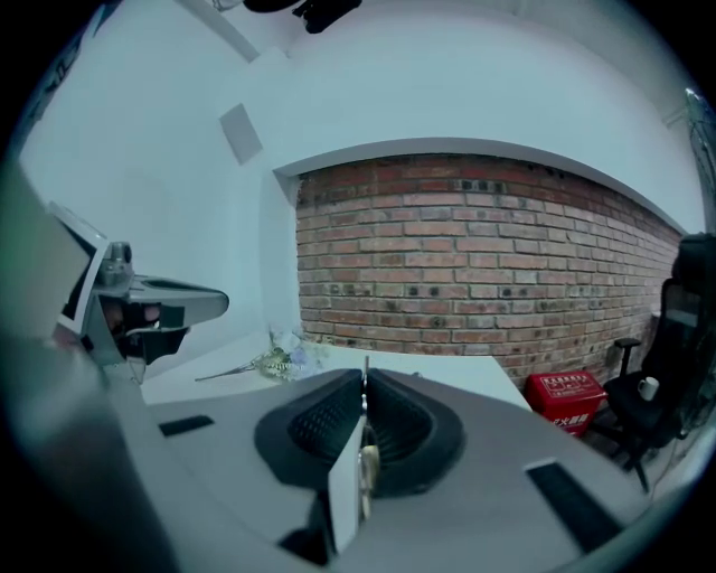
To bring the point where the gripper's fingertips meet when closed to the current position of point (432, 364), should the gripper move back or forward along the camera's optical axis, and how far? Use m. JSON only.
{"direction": "forward", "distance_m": 0.275}

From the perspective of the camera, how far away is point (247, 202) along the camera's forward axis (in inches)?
21.44

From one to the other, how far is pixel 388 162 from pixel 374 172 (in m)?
0.073

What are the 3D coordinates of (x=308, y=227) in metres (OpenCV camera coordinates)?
(-0.238, -0.266, 0.711)

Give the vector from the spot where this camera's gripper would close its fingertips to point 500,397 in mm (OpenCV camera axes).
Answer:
(270, 156, 123)

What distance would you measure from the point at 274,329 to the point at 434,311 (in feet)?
1.769

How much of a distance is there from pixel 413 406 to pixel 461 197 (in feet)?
2.323

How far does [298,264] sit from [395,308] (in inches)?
18.63

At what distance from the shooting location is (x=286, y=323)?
69.6 centimetres

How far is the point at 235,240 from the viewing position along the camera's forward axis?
1.880 ft

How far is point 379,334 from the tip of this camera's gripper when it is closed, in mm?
589

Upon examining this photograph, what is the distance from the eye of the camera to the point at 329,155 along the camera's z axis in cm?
51.8

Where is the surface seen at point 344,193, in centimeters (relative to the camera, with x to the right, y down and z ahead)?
(-7.4, -39.6, 65.2)

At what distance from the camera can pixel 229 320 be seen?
1.853ft

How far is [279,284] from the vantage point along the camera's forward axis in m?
0.655

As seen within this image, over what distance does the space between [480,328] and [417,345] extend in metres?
0.256

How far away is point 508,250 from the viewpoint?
509 millimetres

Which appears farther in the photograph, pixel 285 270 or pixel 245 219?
pixel 285 270

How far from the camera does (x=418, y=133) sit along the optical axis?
1.365 ft

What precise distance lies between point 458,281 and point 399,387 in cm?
60.3

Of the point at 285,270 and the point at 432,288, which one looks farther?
the point at 285,270

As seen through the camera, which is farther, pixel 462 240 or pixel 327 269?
pixel 327 269

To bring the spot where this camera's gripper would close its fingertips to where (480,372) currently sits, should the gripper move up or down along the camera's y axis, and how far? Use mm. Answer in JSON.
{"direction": "down", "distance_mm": 146}

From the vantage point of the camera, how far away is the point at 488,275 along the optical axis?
1.776 ft

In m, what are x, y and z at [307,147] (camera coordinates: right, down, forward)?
(-0.206, -0.532, 0.515)
